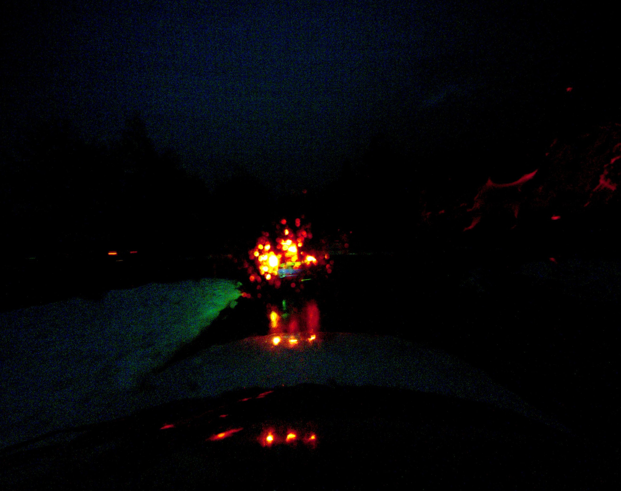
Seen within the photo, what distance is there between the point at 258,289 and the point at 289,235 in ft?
6.76

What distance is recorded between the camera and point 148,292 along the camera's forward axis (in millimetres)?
6431

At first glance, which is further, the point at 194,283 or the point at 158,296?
the point at 194,283

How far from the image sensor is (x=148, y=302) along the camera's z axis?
17.5 ft

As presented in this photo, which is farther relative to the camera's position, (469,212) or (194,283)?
(469,212)

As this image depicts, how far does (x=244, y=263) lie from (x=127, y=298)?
12.1 m

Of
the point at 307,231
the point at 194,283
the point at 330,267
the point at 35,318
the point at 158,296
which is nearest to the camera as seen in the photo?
the point at 35,318

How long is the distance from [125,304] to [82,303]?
3.41ft

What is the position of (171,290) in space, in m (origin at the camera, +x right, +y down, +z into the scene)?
(-4.17, 1.33, 6.77)

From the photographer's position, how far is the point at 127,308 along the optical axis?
4895mm

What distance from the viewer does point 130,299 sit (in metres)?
5.74

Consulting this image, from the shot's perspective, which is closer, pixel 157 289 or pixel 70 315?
pixel 70 315

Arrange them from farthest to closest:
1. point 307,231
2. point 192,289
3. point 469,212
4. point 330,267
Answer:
point 469,212 > point 330,267 > point 307,231 > point 192,289

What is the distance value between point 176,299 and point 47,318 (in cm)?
208

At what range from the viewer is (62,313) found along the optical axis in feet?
15.0

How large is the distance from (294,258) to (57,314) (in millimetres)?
5526

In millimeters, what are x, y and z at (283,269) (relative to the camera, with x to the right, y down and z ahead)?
(-1076, 835, 7856)

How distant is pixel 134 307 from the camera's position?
4.90 metres

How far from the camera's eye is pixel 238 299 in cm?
635

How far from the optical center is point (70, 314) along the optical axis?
4485mm

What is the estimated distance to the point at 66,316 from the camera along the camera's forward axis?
442cm

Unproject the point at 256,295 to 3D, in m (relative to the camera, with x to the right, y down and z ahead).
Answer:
(-1.77, 1.54, 7.11)

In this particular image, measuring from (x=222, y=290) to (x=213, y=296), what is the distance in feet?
2.46
